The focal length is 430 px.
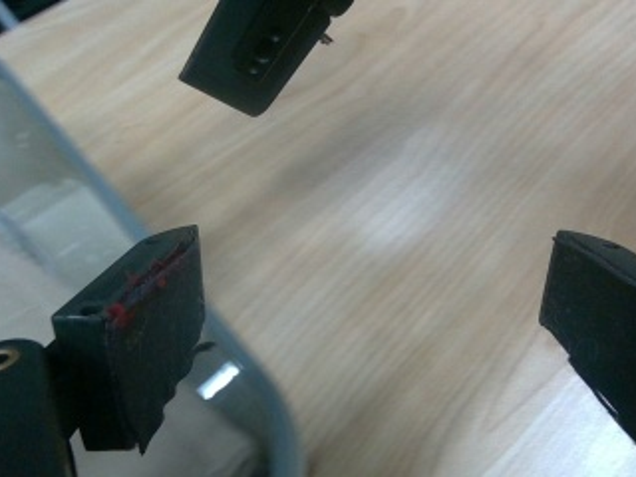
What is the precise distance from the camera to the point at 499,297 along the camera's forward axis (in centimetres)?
21.0

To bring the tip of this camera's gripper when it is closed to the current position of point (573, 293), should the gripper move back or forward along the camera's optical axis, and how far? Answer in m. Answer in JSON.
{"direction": "back", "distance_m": 0.027}

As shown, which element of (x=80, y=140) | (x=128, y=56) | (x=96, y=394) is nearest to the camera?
(x=96, y=394)

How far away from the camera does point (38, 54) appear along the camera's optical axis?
1.194 ft

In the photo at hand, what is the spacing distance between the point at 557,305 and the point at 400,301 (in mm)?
125

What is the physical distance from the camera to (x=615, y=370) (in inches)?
2.97

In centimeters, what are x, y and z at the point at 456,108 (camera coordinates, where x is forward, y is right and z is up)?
(27.6, 9.0, 8.4)

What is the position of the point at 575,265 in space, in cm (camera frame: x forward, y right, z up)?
(8.6, 5.2, -0.5)

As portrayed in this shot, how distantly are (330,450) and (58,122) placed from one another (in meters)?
0.292

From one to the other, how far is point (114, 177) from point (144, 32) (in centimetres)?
15.4

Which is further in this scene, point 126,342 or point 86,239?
point 86,239

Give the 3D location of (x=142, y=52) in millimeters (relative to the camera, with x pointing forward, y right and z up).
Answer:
(348, -140, 148)

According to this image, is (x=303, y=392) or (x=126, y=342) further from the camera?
(x=303, y=392)

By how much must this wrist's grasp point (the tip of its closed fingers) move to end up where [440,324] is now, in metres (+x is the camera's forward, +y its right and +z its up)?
(0.094, 0.045, -0.034)

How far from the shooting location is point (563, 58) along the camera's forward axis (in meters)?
0.287

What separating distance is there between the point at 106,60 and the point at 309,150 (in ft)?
0.650

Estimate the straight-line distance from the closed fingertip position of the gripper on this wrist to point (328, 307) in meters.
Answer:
0.110

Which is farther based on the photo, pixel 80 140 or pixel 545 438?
pixel 80 140

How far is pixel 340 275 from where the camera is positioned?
227mm

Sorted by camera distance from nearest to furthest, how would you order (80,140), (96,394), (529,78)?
(96,394)
(529,78)
(80,140)

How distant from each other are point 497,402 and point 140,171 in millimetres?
245

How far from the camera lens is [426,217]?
0.782 feet

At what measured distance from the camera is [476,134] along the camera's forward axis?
263 mm

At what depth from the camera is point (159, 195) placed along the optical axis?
27.0 centimetres

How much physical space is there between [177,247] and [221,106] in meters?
0.239

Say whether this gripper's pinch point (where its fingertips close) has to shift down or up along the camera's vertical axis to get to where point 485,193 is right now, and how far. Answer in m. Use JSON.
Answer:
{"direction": "up", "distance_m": 0.033}

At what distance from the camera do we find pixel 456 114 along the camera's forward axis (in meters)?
0.273
